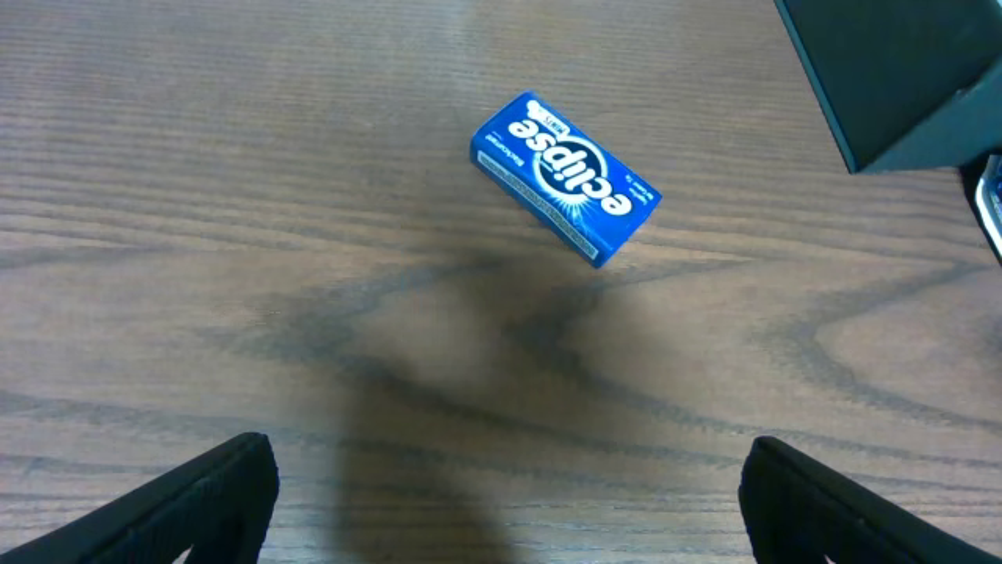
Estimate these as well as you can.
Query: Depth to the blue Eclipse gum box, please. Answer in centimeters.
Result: Looks like 20.9 cm.
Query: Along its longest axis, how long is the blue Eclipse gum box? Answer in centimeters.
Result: Somewhere around 7.6 cm.
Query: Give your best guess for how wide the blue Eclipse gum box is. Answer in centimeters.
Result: It's about 3.9 cm across.
